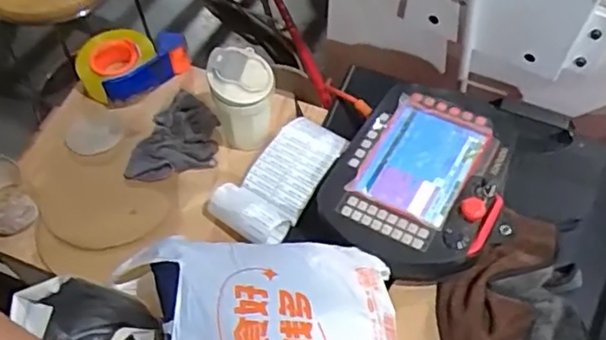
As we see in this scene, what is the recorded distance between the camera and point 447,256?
2.528 feet

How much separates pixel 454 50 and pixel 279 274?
0.62 metres

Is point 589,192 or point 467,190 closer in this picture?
point 467,190

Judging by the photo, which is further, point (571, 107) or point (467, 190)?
point (571, 107)

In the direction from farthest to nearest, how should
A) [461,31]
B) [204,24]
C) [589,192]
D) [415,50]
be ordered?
[204,24] > [415,50] > [461,31] > [589,192]

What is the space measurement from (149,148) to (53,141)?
6.94 inches

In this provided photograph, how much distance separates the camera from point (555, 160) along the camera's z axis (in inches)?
37.65

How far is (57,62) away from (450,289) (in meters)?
1.14

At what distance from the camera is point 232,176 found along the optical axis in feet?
3.08

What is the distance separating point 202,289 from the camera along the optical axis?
2.299 ft

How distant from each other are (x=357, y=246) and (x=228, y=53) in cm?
30.6

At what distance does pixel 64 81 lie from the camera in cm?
158.9

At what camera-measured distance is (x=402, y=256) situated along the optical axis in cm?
78.6

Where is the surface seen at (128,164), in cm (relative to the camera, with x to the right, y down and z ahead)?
(-25.8, -0.8, 94.1)

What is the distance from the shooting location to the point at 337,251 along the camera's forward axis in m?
0.77

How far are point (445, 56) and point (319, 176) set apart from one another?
43.4cm

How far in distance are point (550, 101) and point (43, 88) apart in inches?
47.56

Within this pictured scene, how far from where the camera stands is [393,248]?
0.79 metres

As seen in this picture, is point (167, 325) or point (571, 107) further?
point (571, 107)

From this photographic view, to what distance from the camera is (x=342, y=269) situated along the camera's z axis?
748 millimetres

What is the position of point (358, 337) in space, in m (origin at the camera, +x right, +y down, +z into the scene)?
(0.059, 0.181, 0.685)

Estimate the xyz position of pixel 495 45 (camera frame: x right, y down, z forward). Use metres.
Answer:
(0.317, -0.206, 1.050)

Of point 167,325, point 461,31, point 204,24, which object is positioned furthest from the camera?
point 204,24
